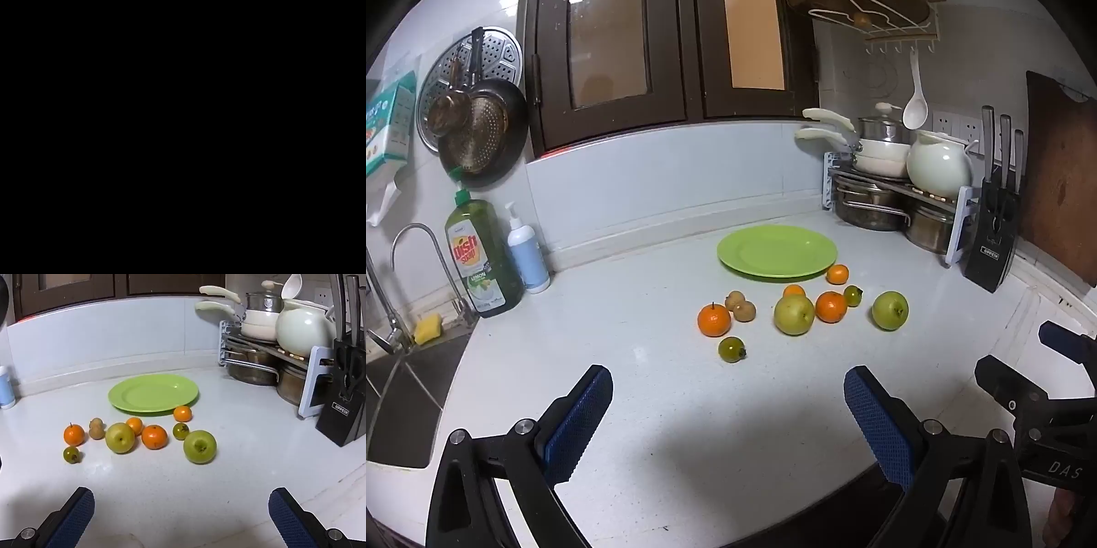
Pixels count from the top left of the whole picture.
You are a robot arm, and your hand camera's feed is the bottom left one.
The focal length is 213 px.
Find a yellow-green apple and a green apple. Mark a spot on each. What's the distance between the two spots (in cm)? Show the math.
Yellow-green apple: at (119, 437), depth ≈ 32.1 cm
Green apple: at (200, 446), depth ≈ 30.3 cm
Offset across the image ≈ 12.4 cm
Depth offset = 32.1 − 30.3 = 1.8 cm
Total distance = √(offset across the image² + depth offset²) = √(12.4² + 1.8²) = 12.5 cm
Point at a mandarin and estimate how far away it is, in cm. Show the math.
Location: (155, 436)
Edge pixels: (141, 440), (166, 434)
Apparent size = √((166 − 141)² + (440 − 434)²) = 26 px
Actual size ≈ 4.3 cm
Depth = focal length × actual size ÷ apparent size = 213 × 4.3 ÷ 26 = 35.2 cm
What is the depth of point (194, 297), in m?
0.615
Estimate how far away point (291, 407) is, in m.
0.480
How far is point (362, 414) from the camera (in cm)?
30.3
